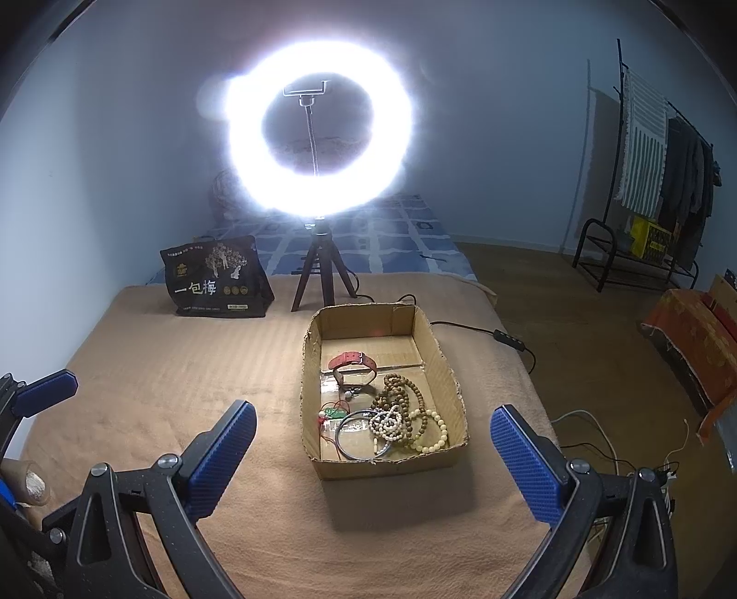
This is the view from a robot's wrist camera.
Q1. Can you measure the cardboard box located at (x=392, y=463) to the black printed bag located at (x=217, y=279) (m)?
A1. Roughly 0.473 meters.

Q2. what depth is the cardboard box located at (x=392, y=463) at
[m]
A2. Roughly 0.246 meters.

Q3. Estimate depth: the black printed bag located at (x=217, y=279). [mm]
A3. Roughly 506 millimeters.

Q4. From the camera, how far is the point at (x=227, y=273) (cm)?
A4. Roughly 50.0 centimeters.

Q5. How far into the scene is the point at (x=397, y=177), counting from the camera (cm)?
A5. Roughly 155.2 centimeters.

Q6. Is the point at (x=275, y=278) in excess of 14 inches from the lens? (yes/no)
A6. Yes.

